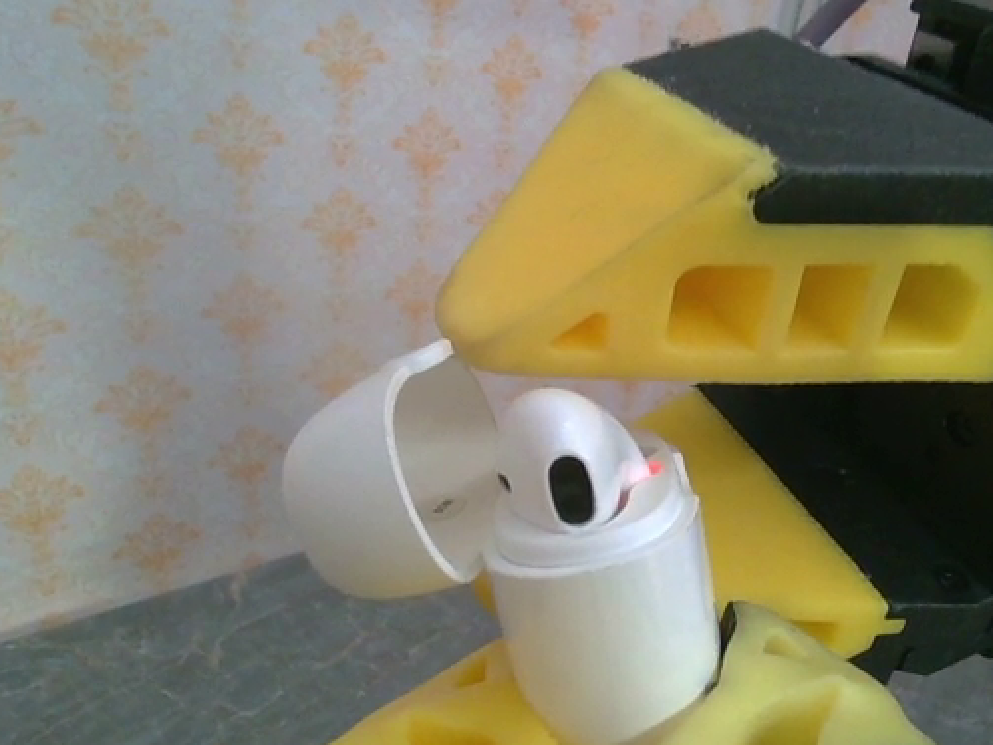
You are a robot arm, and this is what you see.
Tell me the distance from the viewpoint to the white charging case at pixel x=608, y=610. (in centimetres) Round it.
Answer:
6 cm.
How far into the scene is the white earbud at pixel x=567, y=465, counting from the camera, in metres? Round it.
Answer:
0.07 m.
